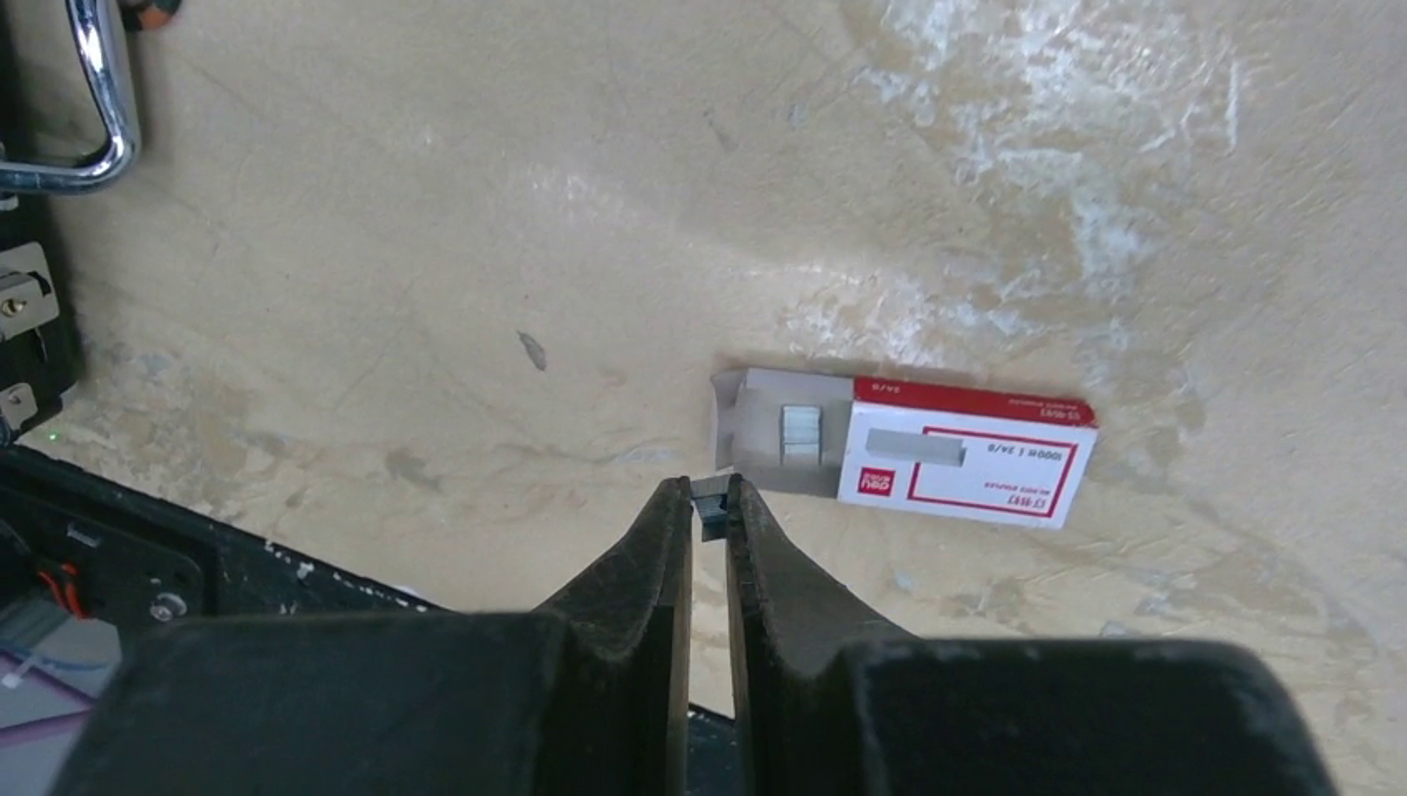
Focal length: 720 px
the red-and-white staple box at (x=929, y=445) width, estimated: 4 cm
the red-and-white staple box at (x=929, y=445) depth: 21 cm
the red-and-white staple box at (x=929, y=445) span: 11 cm
